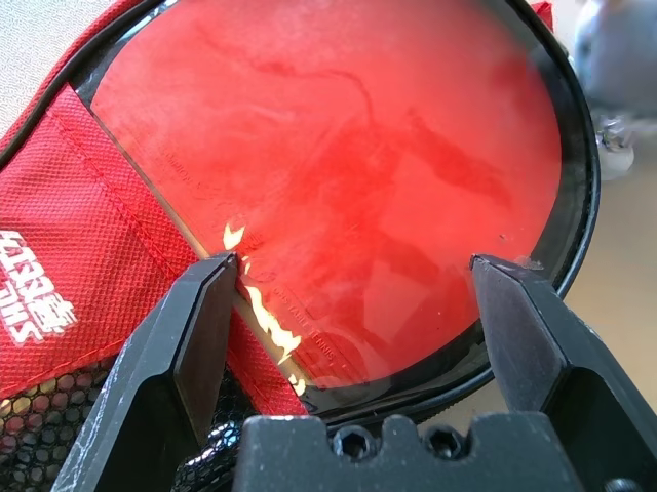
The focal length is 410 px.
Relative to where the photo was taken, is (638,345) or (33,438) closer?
(33,438)

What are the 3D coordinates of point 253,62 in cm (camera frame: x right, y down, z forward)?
(-2.4, -6.2, 13.6)

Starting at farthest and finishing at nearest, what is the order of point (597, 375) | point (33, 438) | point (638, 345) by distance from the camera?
point (638, 345)
point (33, 438)
point (597, 375)

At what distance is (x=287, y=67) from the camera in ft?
0.450

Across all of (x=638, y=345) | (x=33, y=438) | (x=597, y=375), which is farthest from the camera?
(x=638, y=345)

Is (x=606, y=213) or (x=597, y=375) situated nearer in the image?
(x=597, y=375)

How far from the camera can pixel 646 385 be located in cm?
13.0

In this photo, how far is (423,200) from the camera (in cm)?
12.9

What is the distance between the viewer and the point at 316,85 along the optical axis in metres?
0.136

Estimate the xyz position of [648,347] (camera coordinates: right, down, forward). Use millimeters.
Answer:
(109, 35, 133)

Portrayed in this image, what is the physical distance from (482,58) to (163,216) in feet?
0.401

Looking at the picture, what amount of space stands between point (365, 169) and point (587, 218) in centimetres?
7.4

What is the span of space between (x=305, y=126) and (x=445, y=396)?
92 millimetres

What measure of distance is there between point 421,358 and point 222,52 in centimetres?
11.8

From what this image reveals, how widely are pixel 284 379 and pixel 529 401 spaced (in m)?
0.060

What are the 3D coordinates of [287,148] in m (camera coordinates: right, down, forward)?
(-0.011, -0.031, 0.130)

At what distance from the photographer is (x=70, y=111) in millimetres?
118

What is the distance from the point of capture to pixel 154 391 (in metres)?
0.069

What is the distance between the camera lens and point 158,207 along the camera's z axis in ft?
0.370

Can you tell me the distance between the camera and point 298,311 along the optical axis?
4.64 inches

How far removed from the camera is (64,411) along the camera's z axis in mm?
99

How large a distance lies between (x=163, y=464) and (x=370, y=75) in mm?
127

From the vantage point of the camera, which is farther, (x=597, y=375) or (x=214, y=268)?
(x=214, y=268)
